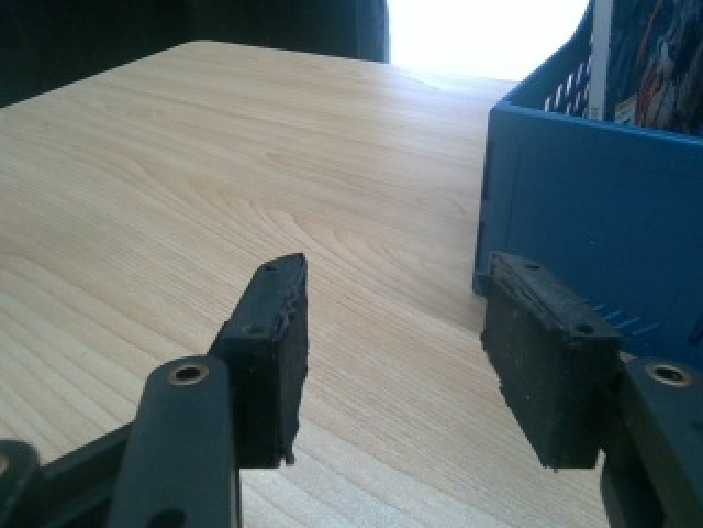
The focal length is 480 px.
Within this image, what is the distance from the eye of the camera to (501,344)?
0.310 ft

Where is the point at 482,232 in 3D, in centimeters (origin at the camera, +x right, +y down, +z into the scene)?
(5.4, -1.3, 19.6)

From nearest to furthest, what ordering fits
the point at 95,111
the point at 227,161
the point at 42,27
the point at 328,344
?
1. the point at 328,344
2. the point at 227,161
3. the point at 95,111
4. the point at 42,27

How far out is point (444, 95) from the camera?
40.7 centimetres

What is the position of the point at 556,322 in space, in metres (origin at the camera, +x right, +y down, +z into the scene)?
(0.033, 0.009, 0.075)

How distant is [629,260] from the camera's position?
16.5cm

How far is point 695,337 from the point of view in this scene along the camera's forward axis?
0.166 meters

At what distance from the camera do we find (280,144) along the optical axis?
36.0cm

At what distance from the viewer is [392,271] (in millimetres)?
236

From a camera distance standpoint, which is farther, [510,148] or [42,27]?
[42,27]

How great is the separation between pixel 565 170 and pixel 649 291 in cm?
5.3

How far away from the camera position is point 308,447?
0.550ft

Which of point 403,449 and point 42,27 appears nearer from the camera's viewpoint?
point 403,449

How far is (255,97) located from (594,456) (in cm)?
42.7

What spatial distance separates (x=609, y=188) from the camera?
6.11 inches

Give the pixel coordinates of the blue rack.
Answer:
(664, 232)

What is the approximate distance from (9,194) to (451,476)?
34.9 cm

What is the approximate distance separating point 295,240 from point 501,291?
0.180 m
